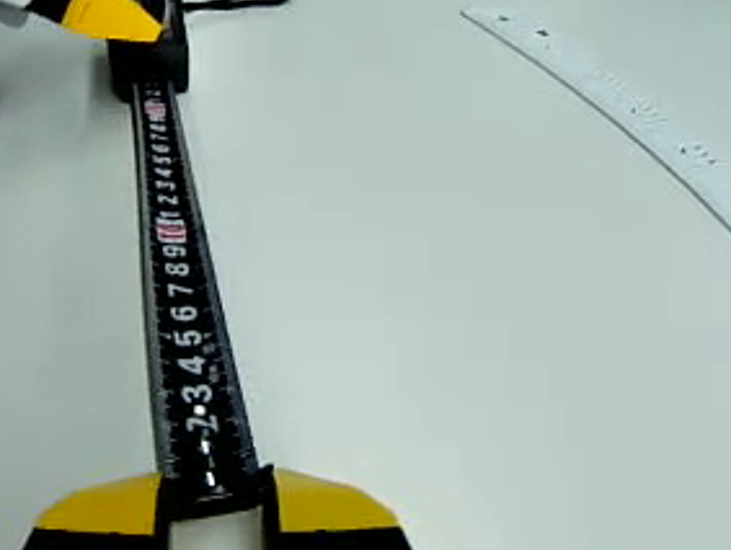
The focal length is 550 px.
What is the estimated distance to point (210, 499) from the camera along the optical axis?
116mm

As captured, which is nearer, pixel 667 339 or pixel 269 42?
pixel 667 339

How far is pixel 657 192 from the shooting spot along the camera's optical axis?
0.24 metres

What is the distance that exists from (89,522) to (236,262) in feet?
0.40

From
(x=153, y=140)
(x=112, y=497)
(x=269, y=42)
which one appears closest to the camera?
(x=112, y=497)

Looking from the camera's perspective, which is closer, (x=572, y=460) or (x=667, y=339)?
(x=572, y=460)

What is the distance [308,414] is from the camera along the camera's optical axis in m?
0.15

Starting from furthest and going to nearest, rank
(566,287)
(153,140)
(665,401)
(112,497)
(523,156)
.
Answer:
1. (523,156)
2. (153,140)
3. (566,287)
4. (665,401)
5. (112,497)

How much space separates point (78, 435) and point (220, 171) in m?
0.13

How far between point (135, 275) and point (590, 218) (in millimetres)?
185

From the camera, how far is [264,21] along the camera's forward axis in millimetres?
353

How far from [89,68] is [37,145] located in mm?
93

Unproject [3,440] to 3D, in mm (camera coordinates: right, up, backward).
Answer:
(-102, -53, -130)

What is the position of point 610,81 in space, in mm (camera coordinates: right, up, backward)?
(168, 118, -319)

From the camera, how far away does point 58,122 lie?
25.2 centimetres

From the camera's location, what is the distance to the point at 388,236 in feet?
0.67

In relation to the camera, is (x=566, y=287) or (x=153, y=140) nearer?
(x=566, y=287)

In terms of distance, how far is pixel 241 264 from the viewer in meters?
0.19

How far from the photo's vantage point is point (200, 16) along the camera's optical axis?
0.36 m

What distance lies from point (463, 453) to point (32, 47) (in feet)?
1.30

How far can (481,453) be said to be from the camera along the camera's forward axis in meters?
0.15

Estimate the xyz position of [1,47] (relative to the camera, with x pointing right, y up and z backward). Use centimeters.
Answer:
(-28.0, 17.9, -33.3)

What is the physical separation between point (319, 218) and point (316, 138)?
2.25 inches
